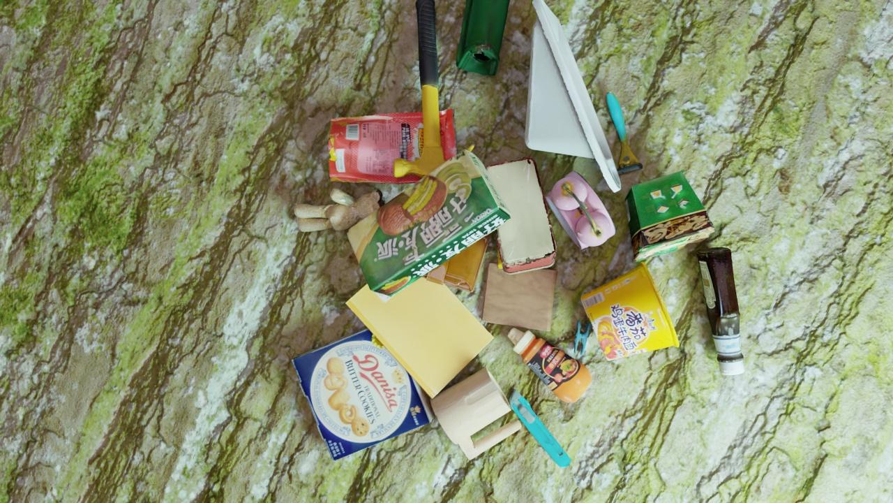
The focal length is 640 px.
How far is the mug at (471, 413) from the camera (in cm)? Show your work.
Edges: (457, 383), (495, 445)
Physical size across the line of sight ~ 11.7 cm
Apparent size = sqrt((495 - 457)**2 + (445 - 383)**2) = 73 px
Distance = focal length * physical size / apparent size = 640 * 11.7 / 73 = 102.6 cm
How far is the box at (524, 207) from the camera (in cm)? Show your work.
Edges: (515, 160), (529, 271)
Physical size across the line of sight ~ 17.3 cm
Apparent size = sqrt((529 - 515)**2 + (271 - 160)**2) = 112 px
Distance = focal length * physical size / apparent size = 640 * 17.3 / 112 = 98.9 cm
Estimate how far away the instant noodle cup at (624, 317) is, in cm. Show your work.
Edges: (642, 263), (678, 346)
Physical size across the line of sight ~ 13.9 cm
Apparent size = sqrt((678 - 642)**2 + (346 - 263)**2) = 90 px
Distance = focal length * physical size / apparent size = 640 * 13.9 / 90 = 98.8 cm
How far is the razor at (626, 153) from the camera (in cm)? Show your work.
Edges: (608, 92), (631, 171)
Physical size across the line of sight ~ 13.2 cm
Apparent size = sqrt((631 - 608)**2 + (171 - 92)**2) = 82 px
Distance = focal length * physical size / apparent size = 640 * 13.2 / 82 = 103.0 cm
